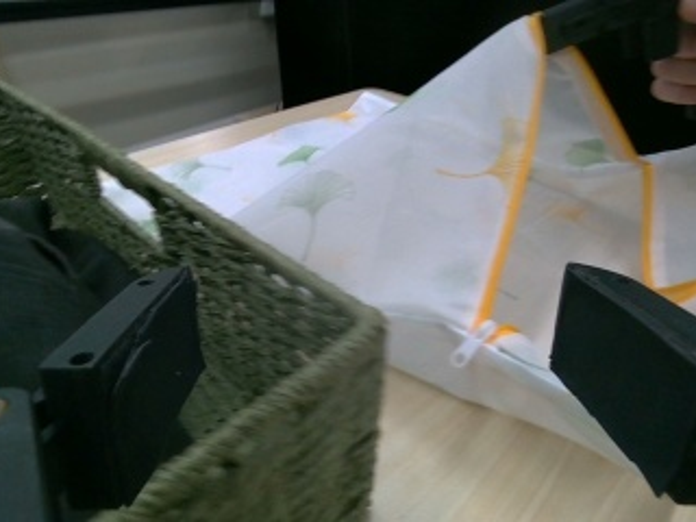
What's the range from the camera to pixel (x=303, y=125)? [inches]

Pixel (x=303, y=125) sits about 24.1 in away.

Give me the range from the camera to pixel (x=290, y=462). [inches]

Roughly 5.4 in from the viewpoint.

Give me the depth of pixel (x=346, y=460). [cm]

Roughly 17.0 cm.

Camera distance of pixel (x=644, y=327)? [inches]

Approximately 3.0 in.

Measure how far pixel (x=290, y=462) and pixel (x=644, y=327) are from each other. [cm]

About 10.1 cm apart.

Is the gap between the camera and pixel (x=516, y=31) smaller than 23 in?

Yes.

